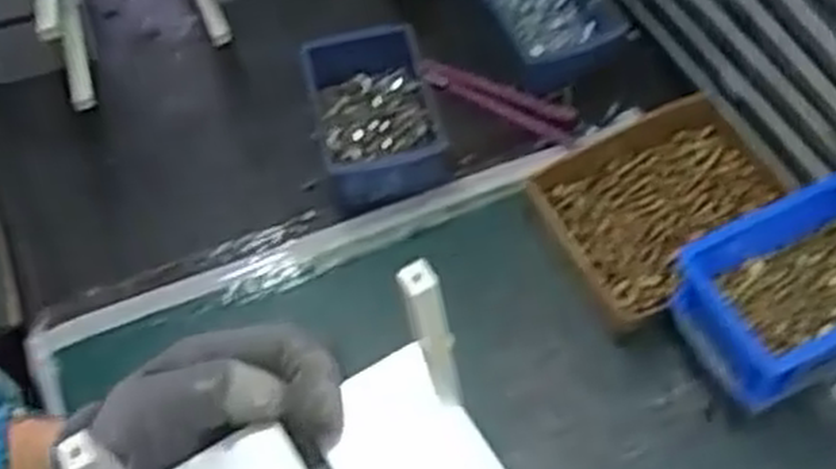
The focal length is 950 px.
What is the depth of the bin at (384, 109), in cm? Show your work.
Opposite edges: (346, 32), (399, 200)
Real size ≈ 14.0 cm
Size in the image = √((399 - 346)² + (200 - 32)²) = 176 px
Distance = focal length × real size / size in the image = 950 × 14.0 / 176 = 75.6 cm
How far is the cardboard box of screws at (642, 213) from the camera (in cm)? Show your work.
Opposite edges: (571, 265), (742, 136)
Real size ≈ 15.7 cm
Size in the image = √((742 - 571)² + (265 - 136)²) = 214 px
Distance = focal length × real size / size in the image = 950 × 15.7 / 214 = 69.7 cm
